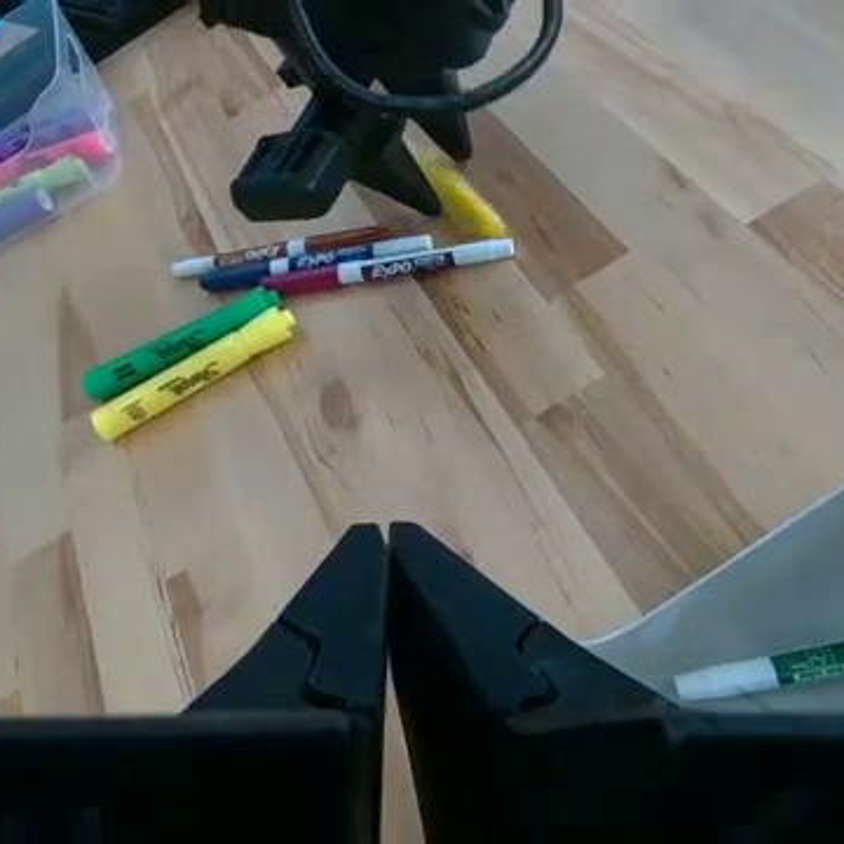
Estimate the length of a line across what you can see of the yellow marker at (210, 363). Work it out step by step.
Actual span ~ 12.1 cm
Opposite edges: (98, 429), (292, 316)
Span in the image = sqrt((292 - 98)**2 + (429 - 316)**2) = 225 px
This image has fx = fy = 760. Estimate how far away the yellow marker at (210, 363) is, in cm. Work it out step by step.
Distance from the camera = focal length * actual span / span in the image = 760 * 12.1 / 225 = 40.9 cm
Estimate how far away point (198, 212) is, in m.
0.49
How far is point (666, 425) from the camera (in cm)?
30.2
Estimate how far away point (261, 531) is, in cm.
35.4
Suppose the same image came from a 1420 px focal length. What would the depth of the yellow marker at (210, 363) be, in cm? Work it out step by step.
Distance from the camera = focal length * actual span / span in the image = 1420 * 12.1 / 225 = 76.4 cm
